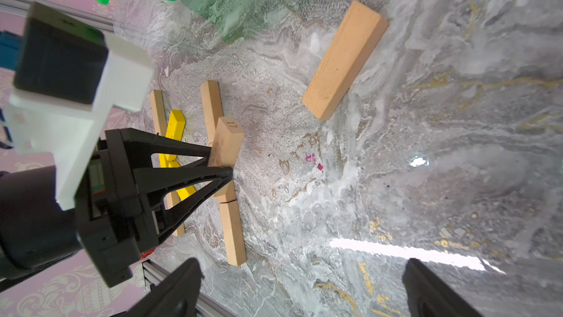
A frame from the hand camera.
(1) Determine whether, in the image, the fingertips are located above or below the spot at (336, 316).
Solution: above
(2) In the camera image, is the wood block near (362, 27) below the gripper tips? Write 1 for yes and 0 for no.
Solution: 0
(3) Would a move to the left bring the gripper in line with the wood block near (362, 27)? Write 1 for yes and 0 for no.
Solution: 0
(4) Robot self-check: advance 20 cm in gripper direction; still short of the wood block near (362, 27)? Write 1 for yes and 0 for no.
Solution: 0
